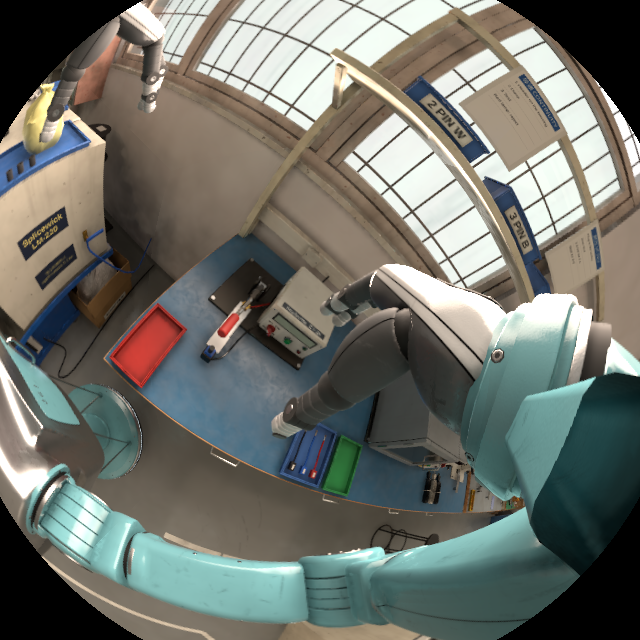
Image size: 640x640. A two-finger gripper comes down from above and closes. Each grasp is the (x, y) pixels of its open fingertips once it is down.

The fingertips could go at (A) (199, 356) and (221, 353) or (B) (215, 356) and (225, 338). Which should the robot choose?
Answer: A

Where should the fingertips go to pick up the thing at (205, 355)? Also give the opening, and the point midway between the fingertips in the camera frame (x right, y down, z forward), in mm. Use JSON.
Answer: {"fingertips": [[200, 345], [217, 359]], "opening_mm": 58, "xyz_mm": [-288, 85, 518]}

